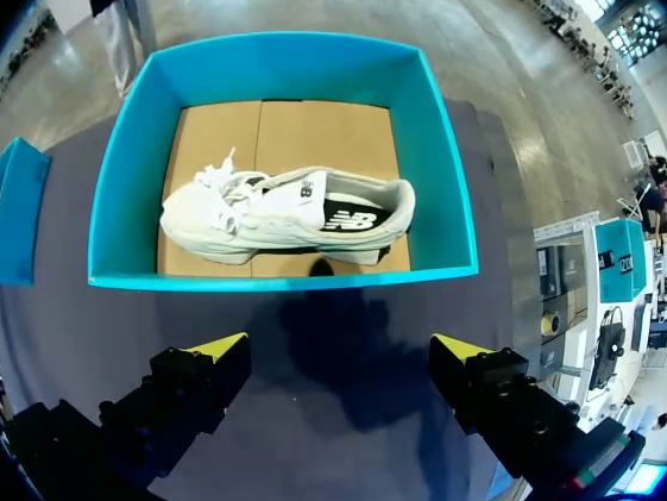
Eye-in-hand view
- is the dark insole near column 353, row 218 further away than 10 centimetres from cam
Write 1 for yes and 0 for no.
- 1
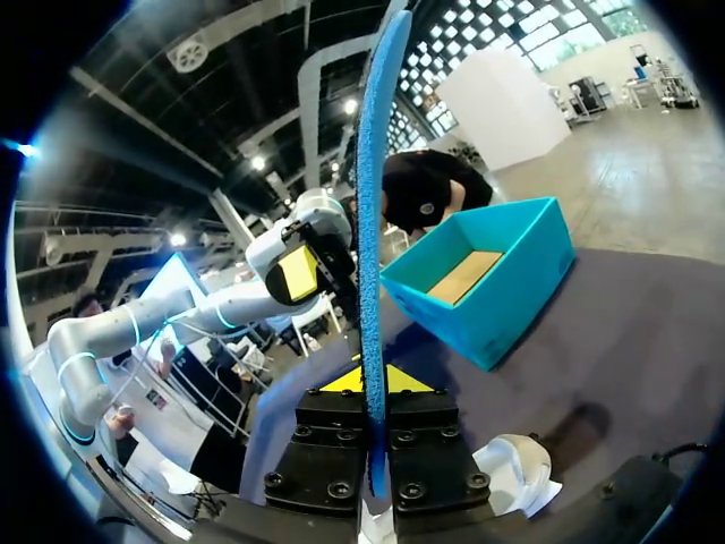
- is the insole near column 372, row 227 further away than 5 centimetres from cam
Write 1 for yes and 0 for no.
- 1
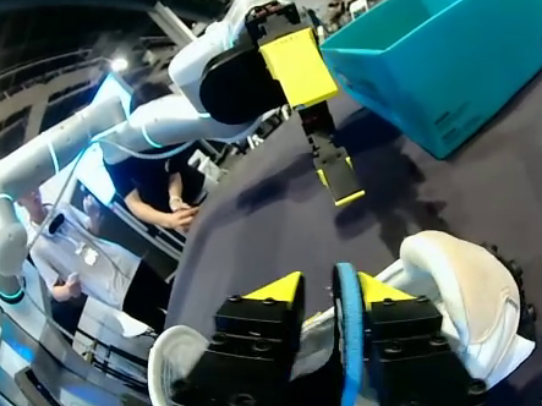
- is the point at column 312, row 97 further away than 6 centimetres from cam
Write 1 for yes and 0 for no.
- 1
